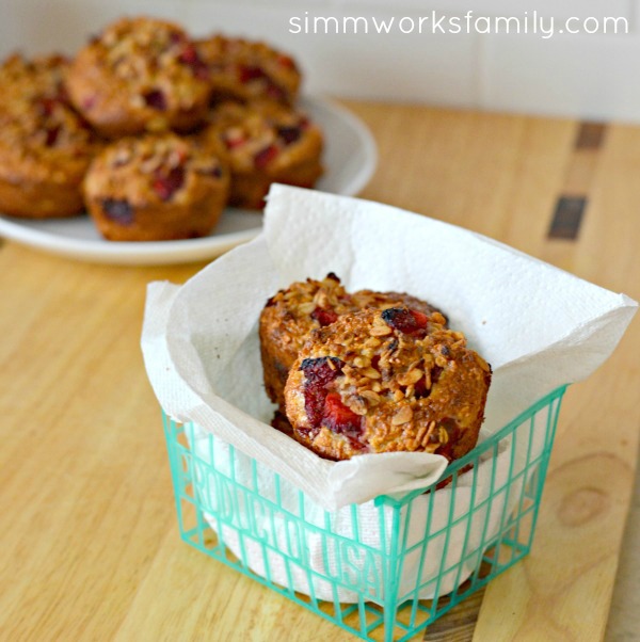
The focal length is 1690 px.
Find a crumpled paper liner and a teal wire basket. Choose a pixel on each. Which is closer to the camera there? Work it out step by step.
Crumpled paper liner: pixel (381, 258), depth: about 64.7 cm
Teal wire basket: pixel (371, 536), depth: about 55.7 cm
Compare the depths: 55.7 < 64.7
Closer to the camera: teal wire basket
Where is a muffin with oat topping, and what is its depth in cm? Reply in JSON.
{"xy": [387, 386], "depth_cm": 54.7}
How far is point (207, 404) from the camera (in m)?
0.56
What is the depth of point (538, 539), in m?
0.64
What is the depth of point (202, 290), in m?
0.62
